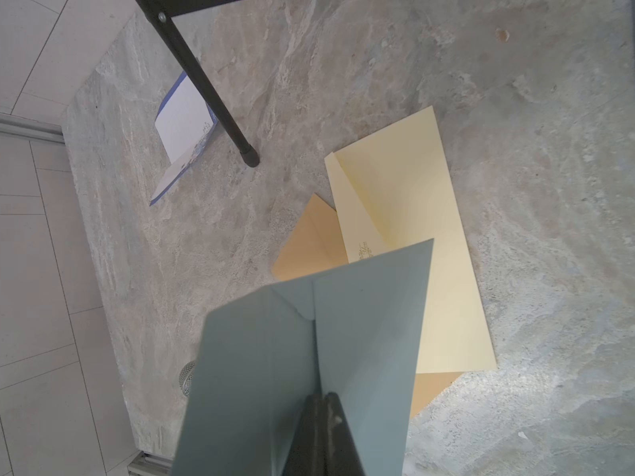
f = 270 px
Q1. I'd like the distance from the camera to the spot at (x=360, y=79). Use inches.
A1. around 10.7 inches

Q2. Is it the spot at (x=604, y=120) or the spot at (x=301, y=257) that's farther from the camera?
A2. the spot at (x=301, y=257)

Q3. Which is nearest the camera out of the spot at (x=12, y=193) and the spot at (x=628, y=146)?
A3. the spot at (x=628, y=146)

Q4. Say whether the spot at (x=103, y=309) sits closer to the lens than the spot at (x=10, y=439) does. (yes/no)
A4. no

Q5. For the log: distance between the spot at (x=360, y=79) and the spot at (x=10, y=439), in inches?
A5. around 31.9 inches

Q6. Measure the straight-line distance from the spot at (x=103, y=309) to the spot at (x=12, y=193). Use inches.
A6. around 11.1 inches

